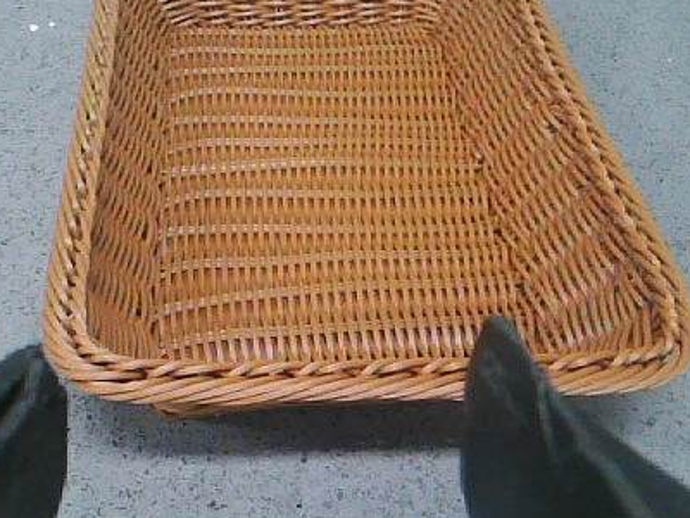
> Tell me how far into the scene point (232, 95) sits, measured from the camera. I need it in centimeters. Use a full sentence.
Along the camera's viewing axis, point (232, 95) is 47.8 centimeters out.
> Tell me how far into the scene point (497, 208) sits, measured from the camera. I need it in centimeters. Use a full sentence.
Along the camera's viewing axis, point (497, 208) is 43.3 centimeters out.
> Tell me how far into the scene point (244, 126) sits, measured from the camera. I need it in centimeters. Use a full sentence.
Along the camera's viewing axis, point (244, 126) is 46.1 centimeters out.
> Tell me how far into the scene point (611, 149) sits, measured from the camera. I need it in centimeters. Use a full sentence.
Along the camera's viewing axis, point (611, 149) is 39.3 centimeters out.
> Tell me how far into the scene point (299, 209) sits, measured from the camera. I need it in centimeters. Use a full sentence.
Along the camera's viewing axis, point (299, 209) is 42.1 centimeters out.
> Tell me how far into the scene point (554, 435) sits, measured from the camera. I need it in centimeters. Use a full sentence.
Along the camera's viewing axis, point (554, 435) is 9.4 centimeters out.
